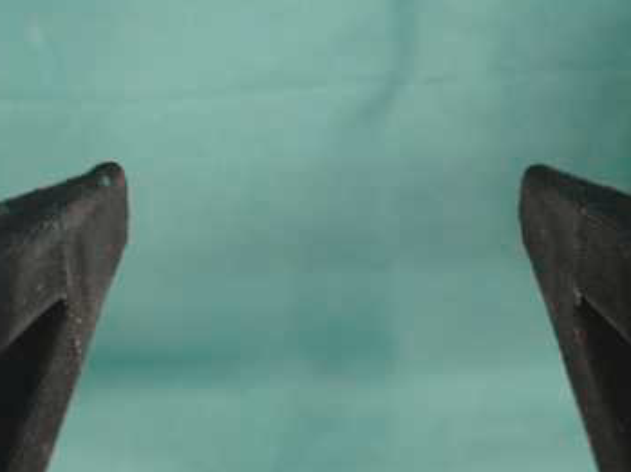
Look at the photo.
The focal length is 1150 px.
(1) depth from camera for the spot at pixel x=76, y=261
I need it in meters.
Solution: 0.146
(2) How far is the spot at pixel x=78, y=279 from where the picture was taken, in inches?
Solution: 5.8
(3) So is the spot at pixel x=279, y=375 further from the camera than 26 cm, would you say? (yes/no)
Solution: yes
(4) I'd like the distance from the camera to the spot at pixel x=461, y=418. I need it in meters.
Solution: 0.553
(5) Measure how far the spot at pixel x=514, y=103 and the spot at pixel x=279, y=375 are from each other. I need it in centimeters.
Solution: 16.9
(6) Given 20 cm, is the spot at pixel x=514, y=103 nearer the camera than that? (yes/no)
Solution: no
